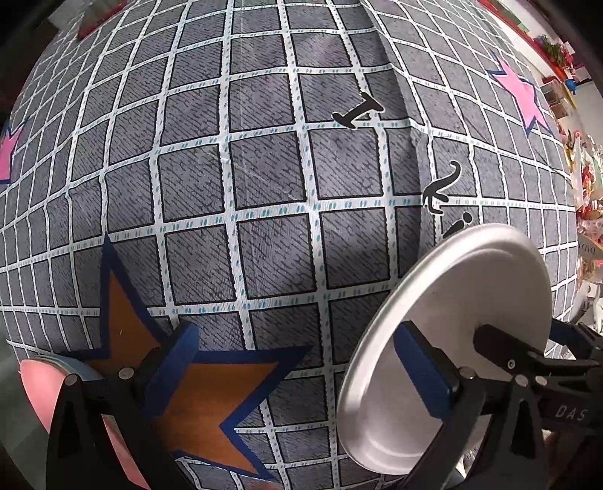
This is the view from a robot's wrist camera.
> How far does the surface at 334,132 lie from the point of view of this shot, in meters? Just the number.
0.116
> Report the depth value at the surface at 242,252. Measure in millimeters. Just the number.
117
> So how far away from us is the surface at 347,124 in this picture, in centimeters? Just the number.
11.6
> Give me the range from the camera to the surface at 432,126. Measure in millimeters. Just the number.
117
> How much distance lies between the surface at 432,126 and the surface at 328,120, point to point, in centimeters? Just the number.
7.2
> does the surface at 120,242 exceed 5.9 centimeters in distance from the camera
Yes
